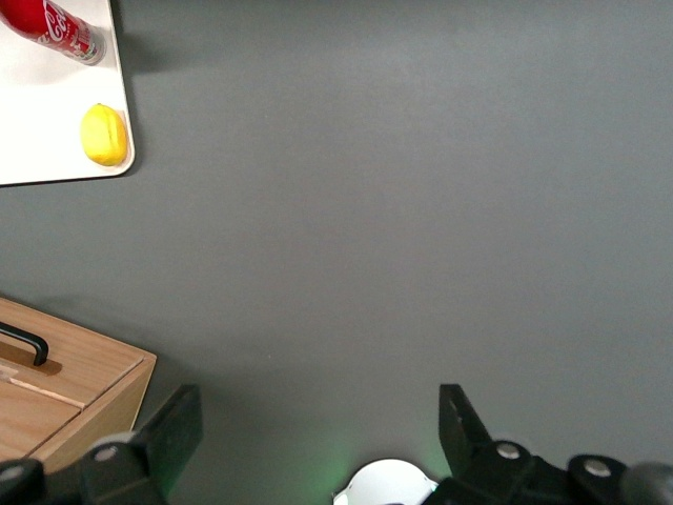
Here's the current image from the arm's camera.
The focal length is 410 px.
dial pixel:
no dial in view
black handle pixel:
(27, 338)
